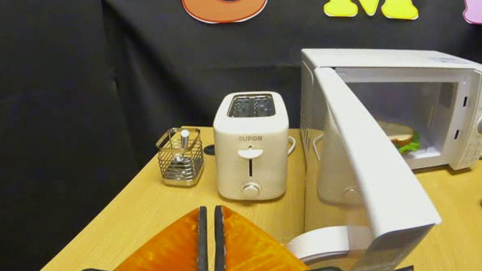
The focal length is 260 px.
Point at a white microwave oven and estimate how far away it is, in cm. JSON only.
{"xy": [428, 105], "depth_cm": 41.8}
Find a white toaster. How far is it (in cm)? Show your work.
Position in the image: (251, 144)
Edge pixels: (215, 148), (288, 144)
Size in pixels = sqrt((288 - 215)^2 + (148 - 144)^2) = 73 px
Actual size ≈ 10.6 cm
Distance from the camera = focal length * actual size / size in pixels = 260 * 10.6 / 73 = 37.8 cm
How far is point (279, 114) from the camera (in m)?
0.394
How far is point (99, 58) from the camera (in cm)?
70.1
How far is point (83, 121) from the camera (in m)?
0.673
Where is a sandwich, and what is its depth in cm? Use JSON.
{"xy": [402, 136], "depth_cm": 39.0}
